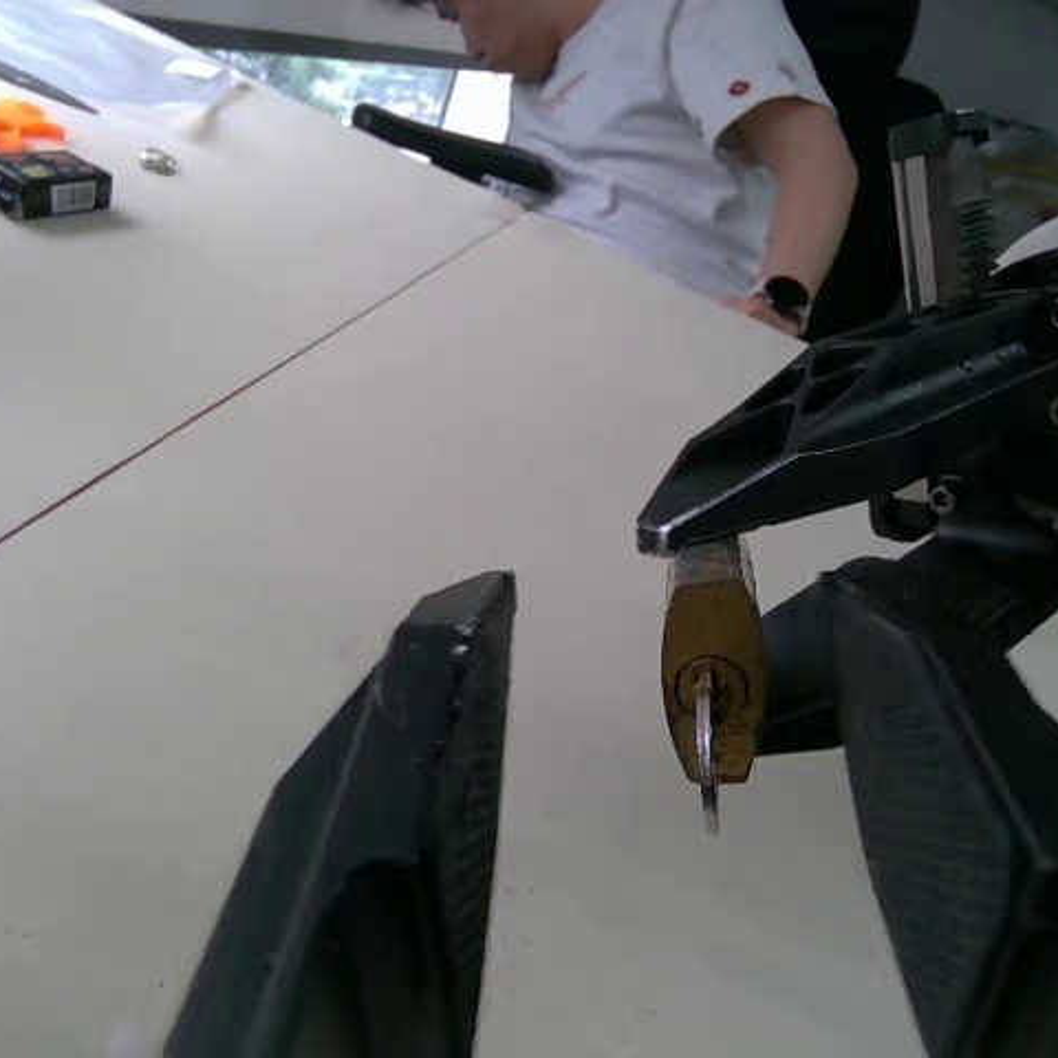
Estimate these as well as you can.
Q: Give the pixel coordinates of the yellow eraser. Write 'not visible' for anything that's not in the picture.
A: not visible
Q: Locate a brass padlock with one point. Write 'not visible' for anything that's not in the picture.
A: (713, 657)
